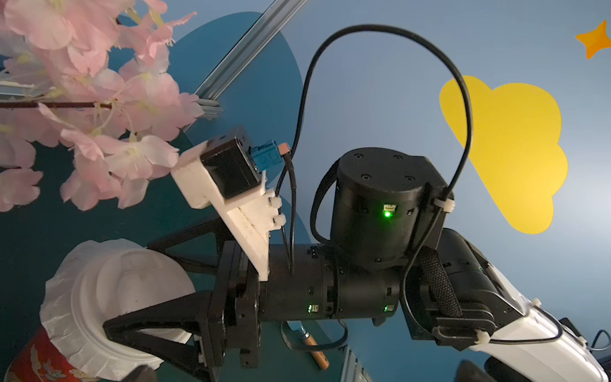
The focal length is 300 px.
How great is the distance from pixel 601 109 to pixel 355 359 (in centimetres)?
71.1

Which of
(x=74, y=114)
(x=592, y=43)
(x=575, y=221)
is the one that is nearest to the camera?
(x=74, y=114)

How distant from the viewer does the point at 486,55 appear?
0.544 metres

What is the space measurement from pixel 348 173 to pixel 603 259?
2.265 feet

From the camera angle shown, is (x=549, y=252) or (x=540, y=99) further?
(x=549, y=252)

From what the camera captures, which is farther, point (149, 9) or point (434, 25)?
point (434, 25)

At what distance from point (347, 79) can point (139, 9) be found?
491mm

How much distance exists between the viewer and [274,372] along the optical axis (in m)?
0.545

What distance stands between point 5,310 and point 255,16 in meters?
0.573

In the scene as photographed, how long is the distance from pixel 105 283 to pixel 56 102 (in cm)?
12.7

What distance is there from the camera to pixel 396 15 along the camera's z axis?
22.24 inches

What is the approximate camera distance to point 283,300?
8.26 inches

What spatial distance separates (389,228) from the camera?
0.190 metres

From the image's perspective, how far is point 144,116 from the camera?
0.199 metres

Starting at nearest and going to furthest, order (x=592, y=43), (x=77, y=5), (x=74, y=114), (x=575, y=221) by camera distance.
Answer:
(x=77, y=5)
(x=74, y=114)
(x=592, y=43)
(x=575, y=221)

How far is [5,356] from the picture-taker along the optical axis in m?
0.286

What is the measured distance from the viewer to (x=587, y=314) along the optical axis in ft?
1.996

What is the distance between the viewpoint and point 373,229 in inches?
7.59

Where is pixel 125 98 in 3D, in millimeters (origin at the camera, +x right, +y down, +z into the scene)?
(-113, -55, 187)

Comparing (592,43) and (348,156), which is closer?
(348,156)

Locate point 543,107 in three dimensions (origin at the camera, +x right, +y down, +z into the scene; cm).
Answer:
(43.7, -14.3, 54.1)

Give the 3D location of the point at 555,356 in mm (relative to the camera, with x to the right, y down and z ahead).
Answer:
(221, 137, 260)

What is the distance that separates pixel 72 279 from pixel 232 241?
11.8cm
